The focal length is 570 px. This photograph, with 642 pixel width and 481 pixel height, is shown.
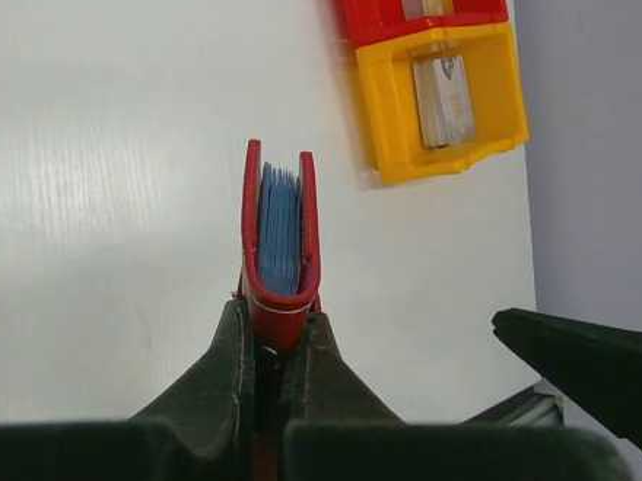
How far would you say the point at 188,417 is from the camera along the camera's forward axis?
78 mm

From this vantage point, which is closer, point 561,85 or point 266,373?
point 266,373

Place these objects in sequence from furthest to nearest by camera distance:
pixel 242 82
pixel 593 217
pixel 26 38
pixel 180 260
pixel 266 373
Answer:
pixel 593 217 > pixel 242 82 > pixel 180 260 > pixel 26 38 > pixel 266 373

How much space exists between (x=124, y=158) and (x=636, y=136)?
596mm

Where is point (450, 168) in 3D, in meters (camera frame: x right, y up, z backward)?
(0.113, 0.063, -0.504)

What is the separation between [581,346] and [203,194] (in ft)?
0.962

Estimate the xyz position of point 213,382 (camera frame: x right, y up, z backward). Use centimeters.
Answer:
(-1.8, -2.3, -9.3)

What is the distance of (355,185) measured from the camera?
52.1 centimetres

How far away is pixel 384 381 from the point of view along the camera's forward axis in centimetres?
54.1

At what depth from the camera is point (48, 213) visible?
0.337 metres

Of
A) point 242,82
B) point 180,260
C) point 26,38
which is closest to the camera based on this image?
point 26,38

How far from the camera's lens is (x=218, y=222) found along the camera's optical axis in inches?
16.49

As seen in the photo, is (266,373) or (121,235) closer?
(266,373)

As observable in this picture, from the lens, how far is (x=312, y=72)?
491 mm

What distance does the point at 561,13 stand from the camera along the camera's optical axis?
2.395 feet

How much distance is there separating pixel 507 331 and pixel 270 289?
10.7 centimetres

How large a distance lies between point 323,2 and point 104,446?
0.520m

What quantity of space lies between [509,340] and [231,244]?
0.267 meters

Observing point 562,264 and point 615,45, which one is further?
point 562,264

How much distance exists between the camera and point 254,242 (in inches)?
5.09

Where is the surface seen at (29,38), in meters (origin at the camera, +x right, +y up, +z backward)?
(-0.171, 0.119, -0.333)

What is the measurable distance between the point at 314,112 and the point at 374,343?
0.217 metres

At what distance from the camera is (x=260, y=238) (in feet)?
0.441
